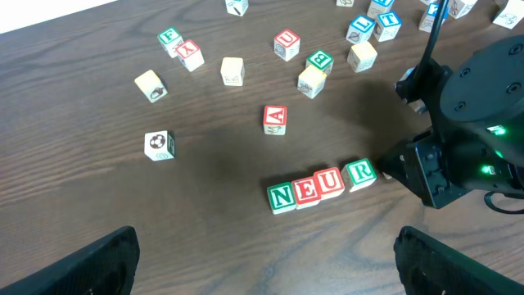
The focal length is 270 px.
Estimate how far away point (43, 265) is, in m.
0.324
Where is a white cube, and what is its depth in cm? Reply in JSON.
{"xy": [361, 25], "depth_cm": 41.5}
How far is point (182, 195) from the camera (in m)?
0.351
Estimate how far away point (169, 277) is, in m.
0.312
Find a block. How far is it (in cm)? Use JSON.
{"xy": [286, 39], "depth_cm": 40.9}
